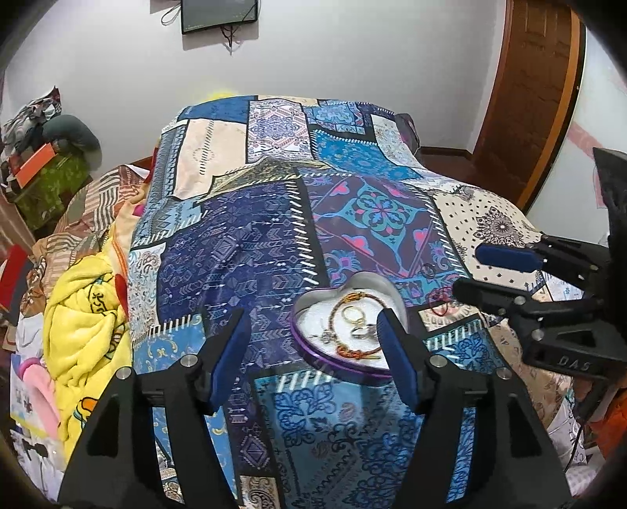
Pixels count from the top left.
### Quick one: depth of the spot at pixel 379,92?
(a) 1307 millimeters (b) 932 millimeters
a

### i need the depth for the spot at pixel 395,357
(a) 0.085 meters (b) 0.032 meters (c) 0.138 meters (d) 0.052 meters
a

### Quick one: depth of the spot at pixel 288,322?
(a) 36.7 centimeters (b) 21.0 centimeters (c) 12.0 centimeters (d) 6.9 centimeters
b

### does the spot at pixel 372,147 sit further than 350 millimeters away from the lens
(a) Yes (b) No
a

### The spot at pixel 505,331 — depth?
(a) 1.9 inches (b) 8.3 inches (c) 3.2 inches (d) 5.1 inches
b

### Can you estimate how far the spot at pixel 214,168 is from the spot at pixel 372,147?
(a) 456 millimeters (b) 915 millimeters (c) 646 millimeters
a

